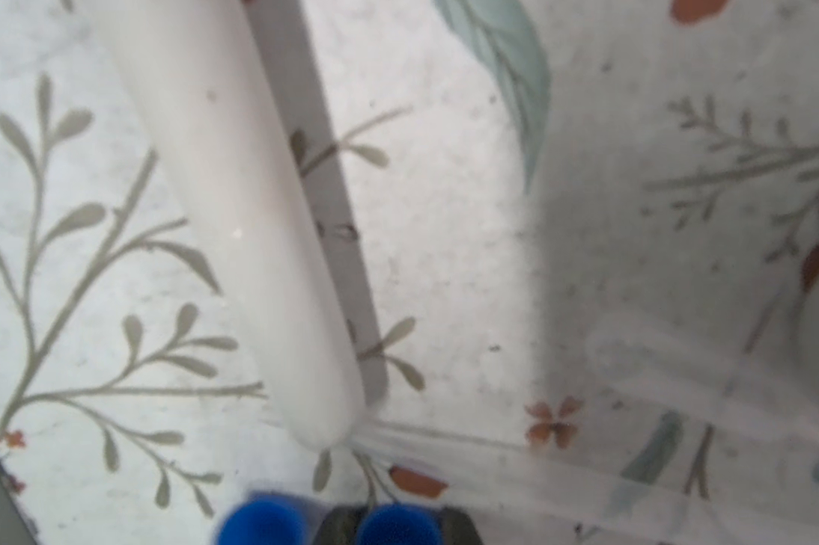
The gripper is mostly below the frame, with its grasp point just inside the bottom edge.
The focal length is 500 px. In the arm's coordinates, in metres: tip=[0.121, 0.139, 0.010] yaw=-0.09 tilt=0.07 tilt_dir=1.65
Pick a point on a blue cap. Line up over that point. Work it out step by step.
Blue cap: at (261, 540)
Spot straight below the gripper: (392, 541)
Error right in the image ≈ -0.023 m
Error up in the image ≈ 0.007 m
Image right, in the arm's axes = (cos(yaw), sin(yaw)) = (cos(-0.09), sin(-0.09)) = (0.996, -0.090)
Image up, in the arm's axes = (-sin(yaw), cos(yaw)) = (0.090, 0.996)
Move = error right × image right + error up × image up = -0.023 × (0.996, -0.090) + 0.007 × (0.090, 0.996) = (-0.022, 0.009) m
Target = tip + move = (0.121, 0.139) + (-0.022, 0.009) = (0.099, 0.148) m
Distance to move = √((-0.022)² + 0.009²) = 0.024 m
Already lined up (within 0.02 m)? 0.024 ≥ 0.02, so no
